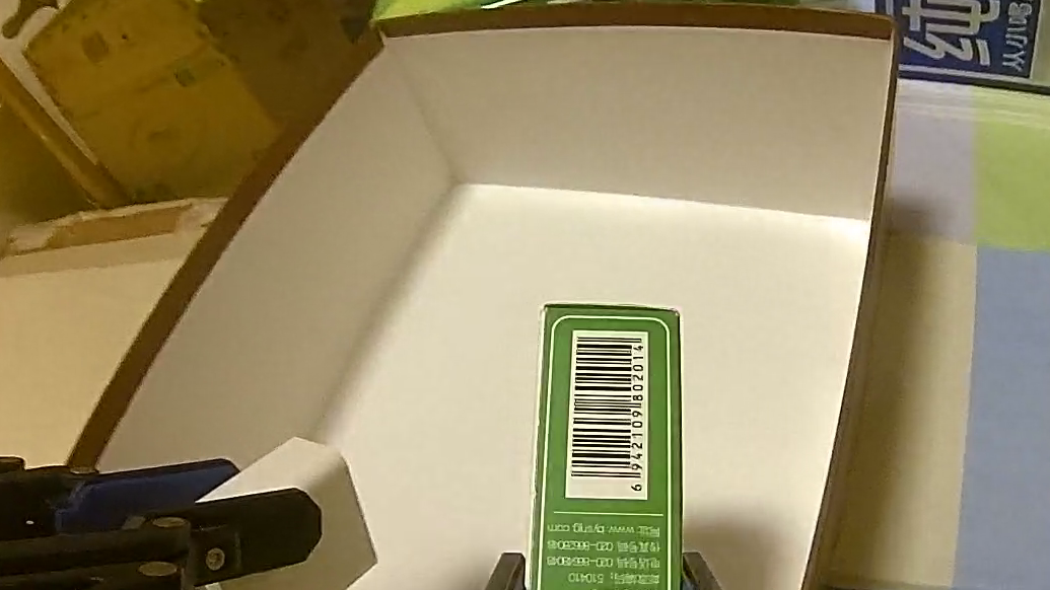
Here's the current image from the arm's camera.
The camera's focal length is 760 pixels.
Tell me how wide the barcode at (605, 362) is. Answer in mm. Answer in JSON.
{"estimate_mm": 14}

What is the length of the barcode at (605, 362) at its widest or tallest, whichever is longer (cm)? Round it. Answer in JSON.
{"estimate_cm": 3}

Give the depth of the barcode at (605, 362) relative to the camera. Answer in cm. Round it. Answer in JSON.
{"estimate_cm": 14}

